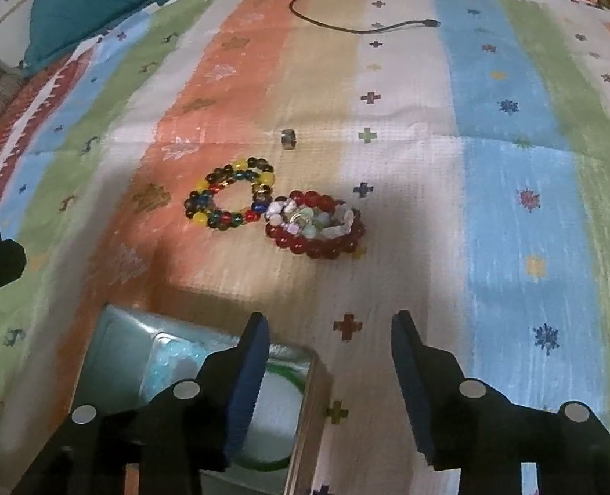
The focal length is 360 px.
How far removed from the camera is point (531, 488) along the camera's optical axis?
153 mm

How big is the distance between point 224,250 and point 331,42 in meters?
0.299

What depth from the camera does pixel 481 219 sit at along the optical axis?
0.251 m

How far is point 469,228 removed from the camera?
0.819ft

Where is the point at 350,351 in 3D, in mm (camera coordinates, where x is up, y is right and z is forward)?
(-69, 29, 227)

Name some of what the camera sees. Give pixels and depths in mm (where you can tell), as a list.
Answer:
- multicoloured bead bracelet (231, 201)
- metal tin (304, 444): 157 mm
- green bangle (278, 465)
- small dark ring (288, 137)
- pale blue bead bracelet (173, 357)

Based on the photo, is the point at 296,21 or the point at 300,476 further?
the point at 296,21

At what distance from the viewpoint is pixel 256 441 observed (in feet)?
0.669

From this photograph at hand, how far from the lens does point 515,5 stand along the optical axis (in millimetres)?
408

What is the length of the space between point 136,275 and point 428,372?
10.22 inches

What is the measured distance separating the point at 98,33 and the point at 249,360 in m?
0.790

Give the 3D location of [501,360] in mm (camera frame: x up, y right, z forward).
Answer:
(-76, 127, 200)

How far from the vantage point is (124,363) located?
214 millimetres

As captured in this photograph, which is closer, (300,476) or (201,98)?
(300,476)

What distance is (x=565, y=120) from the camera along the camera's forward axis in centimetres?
28.2

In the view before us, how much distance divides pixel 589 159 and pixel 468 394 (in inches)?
12.67

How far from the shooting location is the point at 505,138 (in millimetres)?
280

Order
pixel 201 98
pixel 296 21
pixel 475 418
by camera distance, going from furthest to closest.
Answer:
pixel 296 21
pixel 201 98
pixel 475 418
